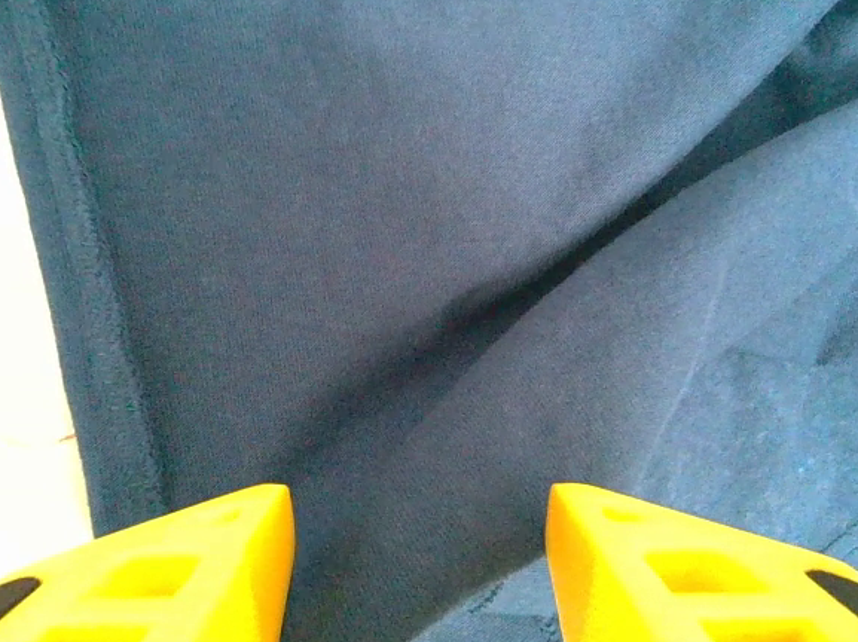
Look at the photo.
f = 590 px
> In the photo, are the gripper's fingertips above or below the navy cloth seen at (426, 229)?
Below.
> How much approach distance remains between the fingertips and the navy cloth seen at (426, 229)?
Around 4.9 centimetres.
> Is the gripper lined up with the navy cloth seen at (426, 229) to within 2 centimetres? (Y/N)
N.
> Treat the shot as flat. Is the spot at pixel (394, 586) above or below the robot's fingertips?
Below.
